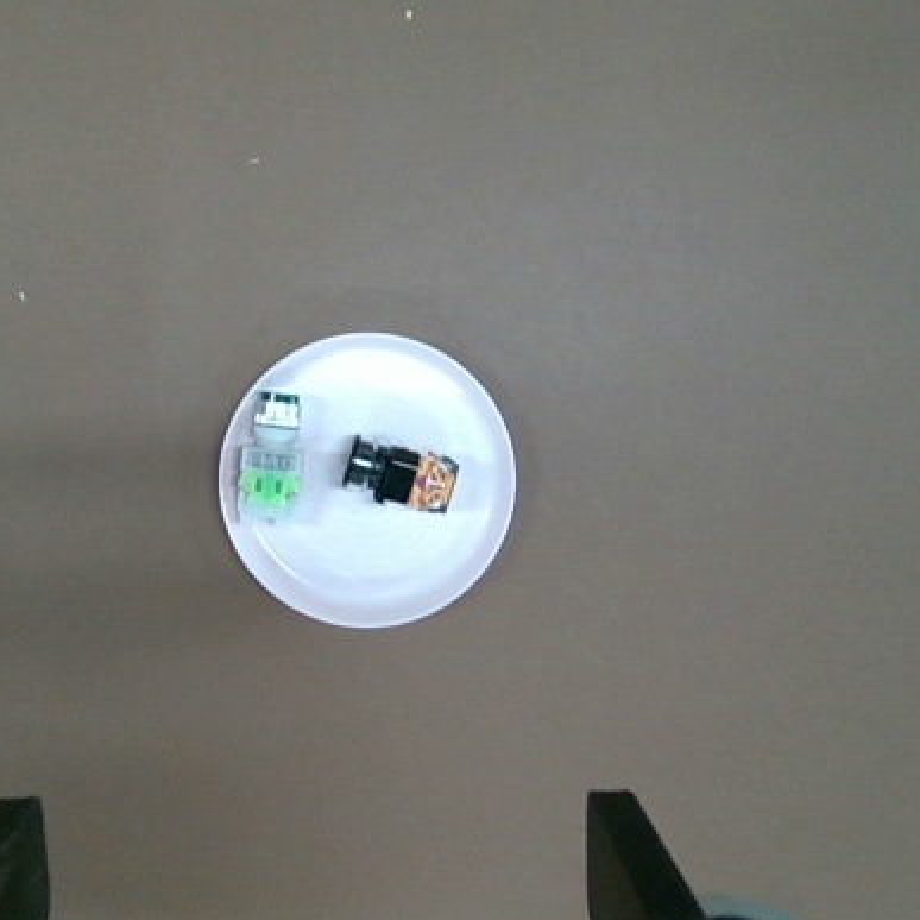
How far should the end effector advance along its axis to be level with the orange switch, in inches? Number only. 16.1
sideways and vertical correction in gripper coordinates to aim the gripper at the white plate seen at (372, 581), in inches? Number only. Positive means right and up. [0.5, -2.3]
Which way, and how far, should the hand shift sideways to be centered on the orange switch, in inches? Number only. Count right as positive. 1.1
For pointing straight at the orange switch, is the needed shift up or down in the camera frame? up
